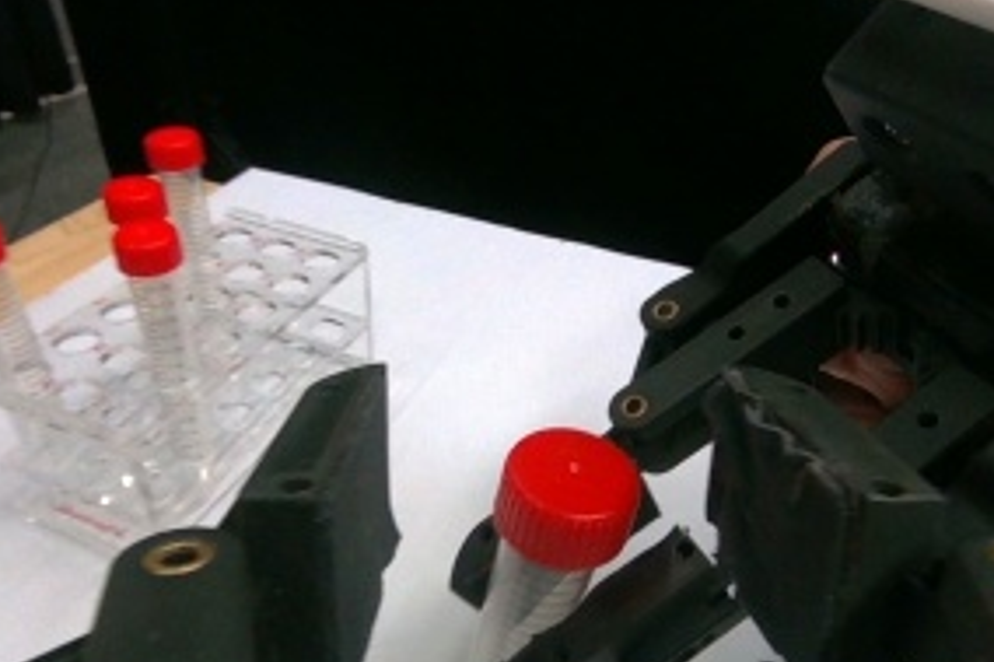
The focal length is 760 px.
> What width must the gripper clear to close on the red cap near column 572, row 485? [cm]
2.1 centimetres
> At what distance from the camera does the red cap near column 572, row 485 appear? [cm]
11.5 centimetres
